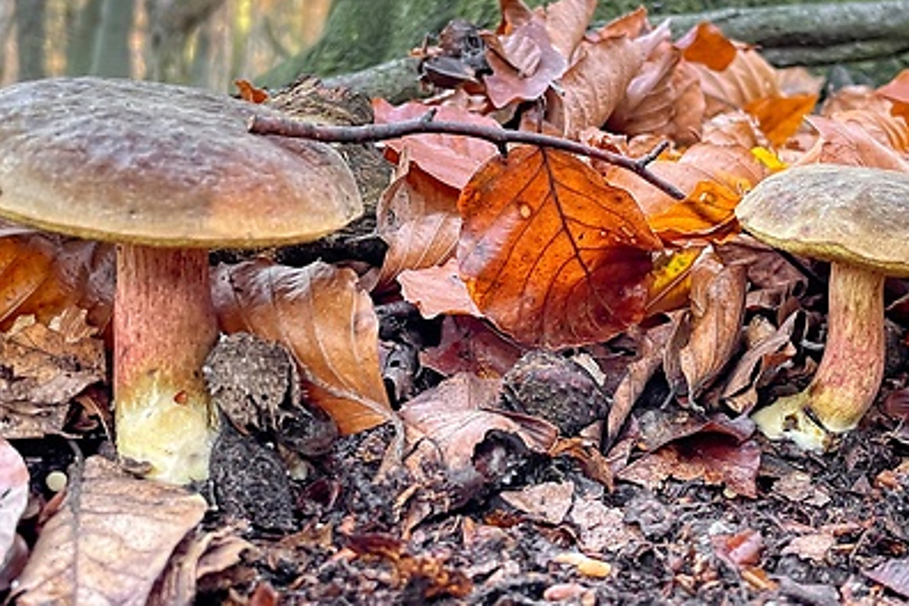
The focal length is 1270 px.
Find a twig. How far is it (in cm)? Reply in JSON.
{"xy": [460, 127], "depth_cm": 27.0}
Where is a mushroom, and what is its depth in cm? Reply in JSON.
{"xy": [154, 221], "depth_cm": 23.0}
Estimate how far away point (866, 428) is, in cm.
28.6
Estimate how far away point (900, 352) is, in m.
0.305
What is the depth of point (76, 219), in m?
0.229
